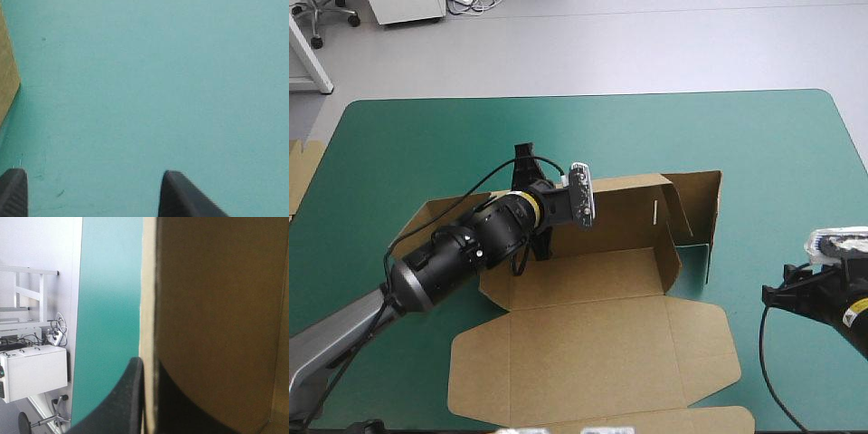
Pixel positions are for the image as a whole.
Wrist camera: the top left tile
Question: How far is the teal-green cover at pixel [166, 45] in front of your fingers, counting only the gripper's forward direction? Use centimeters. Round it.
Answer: Roughly 28 cm ahead of the tips.

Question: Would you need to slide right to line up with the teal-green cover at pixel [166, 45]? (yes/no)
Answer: yes

